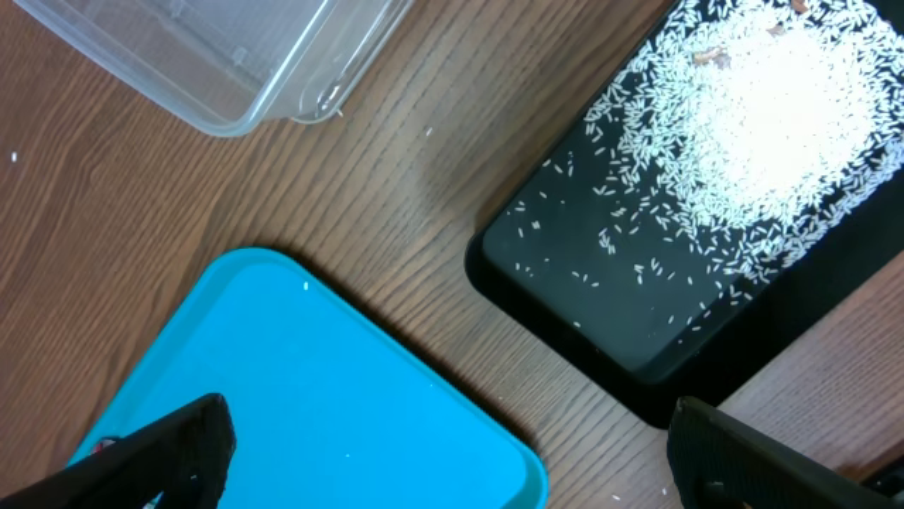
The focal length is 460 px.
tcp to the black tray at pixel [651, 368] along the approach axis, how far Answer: 19 cm ahead.
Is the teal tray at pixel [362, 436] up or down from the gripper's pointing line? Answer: For pointing at the teal tray at pixel [362, 436], the required vertical shift in the gripper's frame is down.
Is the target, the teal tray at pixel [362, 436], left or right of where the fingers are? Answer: The teal tray at pixel [362, 436]? left.
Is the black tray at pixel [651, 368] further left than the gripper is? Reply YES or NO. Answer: NO
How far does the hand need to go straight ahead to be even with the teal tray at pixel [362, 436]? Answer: Something like 19 cm.
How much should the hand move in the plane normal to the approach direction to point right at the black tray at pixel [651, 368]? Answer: It's 14 cm to the right and 14 cm down in the gripper's frame.
